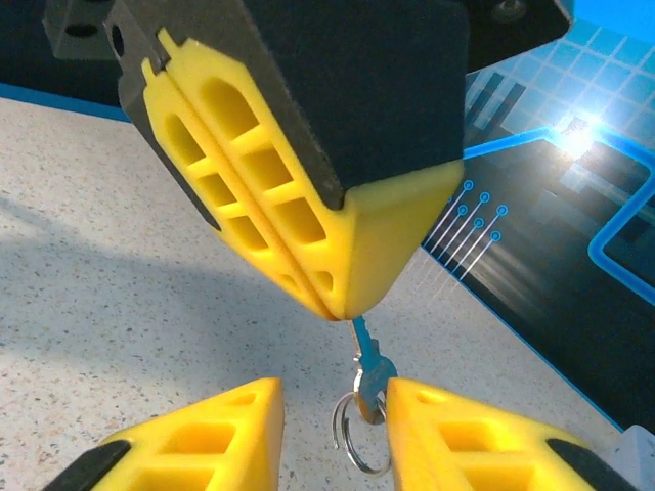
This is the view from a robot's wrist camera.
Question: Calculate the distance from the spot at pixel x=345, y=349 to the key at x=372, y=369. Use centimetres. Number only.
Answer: 30

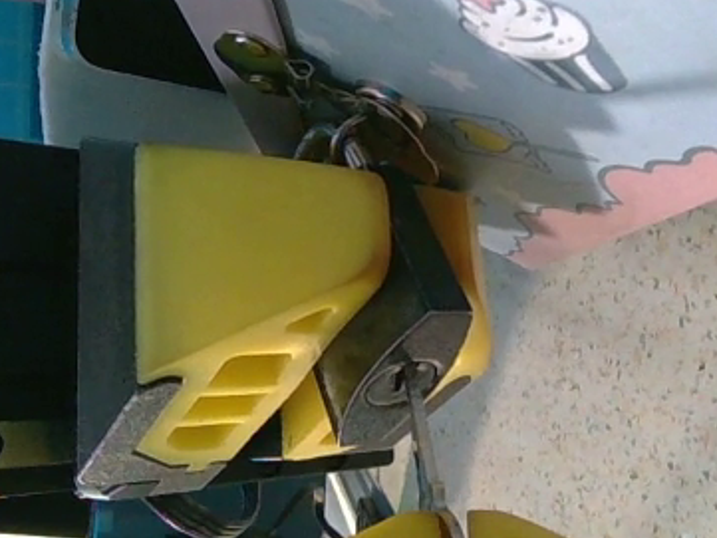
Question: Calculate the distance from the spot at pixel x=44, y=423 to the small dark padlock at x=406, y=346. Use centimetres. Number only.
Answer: 8

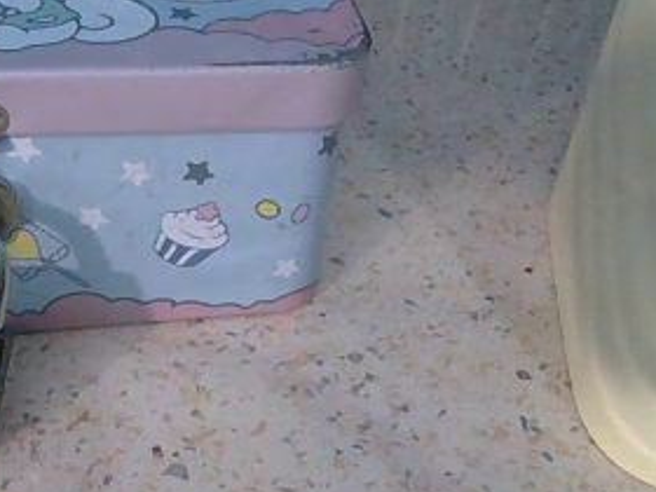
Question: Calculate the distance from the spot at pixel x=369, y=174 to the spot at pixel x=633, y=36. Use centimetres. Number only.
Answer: 9

